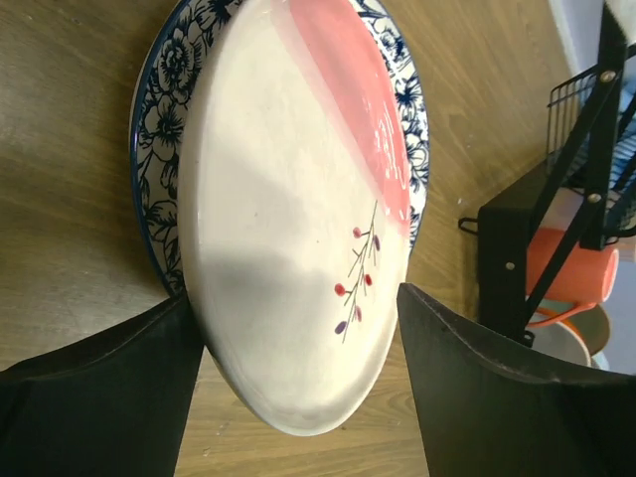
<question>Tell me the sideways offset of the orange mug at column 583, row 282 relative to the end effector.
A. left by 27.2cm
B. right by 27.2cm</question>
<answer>B</answer>
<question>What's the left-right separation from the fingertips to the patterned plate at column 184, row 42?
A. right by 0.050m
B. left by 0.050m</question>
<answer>B</answer>
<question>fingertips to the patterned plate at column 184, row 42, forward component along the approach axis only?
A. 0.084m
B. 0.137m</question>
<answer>A</answer>
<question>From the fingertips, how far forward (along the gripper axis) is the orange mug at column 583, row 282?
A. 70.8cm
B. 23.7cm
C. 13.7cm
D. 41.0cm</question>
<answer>C</answer>
